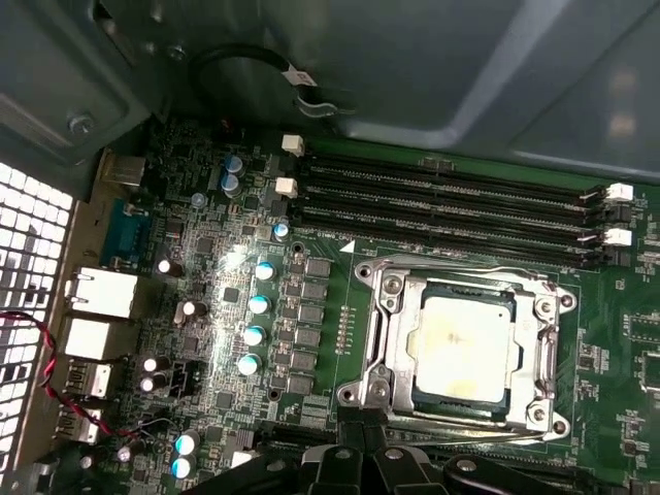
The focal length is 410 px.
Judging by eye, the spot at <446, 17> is 12.1 cm from the camera.
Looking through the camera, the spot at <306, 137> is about 19.8 cm away.
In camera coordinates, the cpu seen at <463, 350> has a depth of 17.6 cm.
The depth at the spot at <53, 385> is 15.8 cm.
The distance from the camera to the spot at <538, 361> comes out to 17.7 cm.
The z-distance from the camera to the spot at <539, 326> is 18.2 cm.
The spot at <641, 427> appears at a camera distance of 18.0 cm.
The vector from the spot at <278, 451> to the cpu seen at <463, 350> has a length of 9.0 cm.
